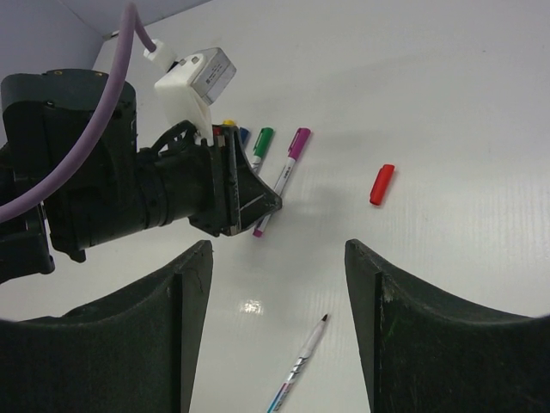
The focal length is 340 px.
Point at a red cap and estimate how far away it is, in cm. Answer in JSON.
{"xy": [383, 185], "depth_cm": 33.1}
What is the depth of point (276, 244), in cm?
37.3
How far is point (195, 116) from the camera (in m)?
0.262
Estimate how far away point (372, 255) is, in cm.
12.1
